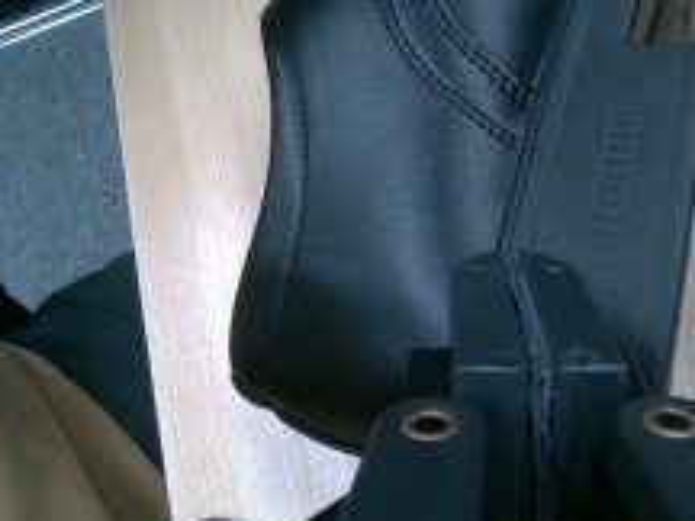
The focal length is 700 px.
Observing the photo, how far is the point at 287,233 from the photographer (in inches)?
5.88

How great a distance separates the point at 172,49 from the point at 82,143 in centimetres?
88.1

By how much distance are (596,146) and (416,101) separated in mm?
38

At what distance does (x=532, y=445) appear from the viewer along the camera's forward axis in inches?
3.01

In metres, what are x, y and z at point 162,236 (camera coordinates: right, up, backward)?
(-0.061, 0.008, -0.248)

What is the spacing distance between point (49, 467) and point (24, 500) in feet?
0.055

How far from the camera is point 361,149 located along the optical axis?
0.144 meters

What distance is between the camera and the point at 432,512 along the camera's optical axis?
58mm

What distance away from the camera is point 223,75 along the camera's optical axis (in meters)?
0.267

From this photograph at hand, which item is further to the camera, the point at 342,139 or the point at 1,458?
the point at 1,458

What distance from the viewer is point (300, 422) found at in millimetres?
160

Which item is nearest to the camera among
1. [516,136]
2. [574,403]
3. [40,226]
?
[574,403]

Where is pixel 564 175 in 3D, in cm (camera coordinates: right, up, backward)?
(3.9, 1.5, -12.1)

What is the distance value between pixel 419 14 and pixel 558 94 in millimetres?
34

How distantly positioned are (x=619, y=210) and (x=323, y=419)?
3.03 inches

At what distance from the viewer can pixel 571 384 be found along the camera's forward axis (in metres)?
0.072

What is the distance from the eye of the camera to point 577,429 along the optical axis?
0.073 metres

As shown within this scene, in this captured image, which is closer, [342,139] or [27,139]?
[342,139]

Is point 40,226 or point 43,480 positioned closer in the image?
point 43,480

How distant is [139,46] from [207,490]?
17.4 centimetres

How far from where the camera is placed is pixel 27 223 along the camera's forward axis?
107.6 centimetres

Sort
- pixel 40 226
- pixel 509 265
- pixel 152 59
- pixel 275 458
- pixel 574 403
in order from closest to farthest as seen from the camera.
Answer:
pixel 574 403 < pixel 509 265 < pixel 275 458 < pixel 152 59 < pixel 40 226

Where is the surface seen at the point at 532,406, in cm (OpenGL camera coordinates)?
(2.1, -1.6, -7.6)
